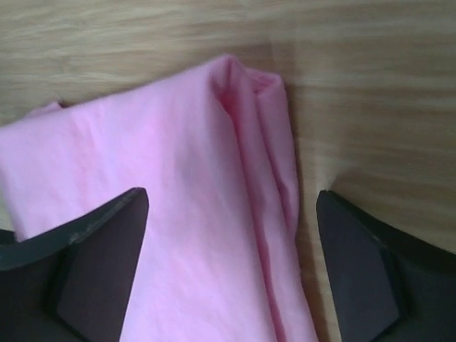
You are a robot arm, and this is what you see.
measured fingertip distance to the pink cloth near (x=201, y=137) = 2.7 cm
